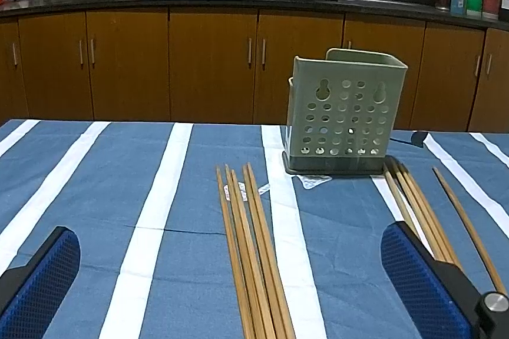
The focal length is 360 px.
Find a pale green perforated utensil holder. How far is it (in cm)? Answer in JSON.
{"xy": [344, 98], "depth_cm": 40.7}
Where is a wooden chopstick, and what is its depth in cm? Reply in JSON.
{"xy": [224, 202], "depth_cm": 38.7}
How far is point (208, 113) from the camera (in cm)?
170.0
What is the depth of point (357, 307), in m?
0.25
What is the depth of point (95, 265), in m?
0.29
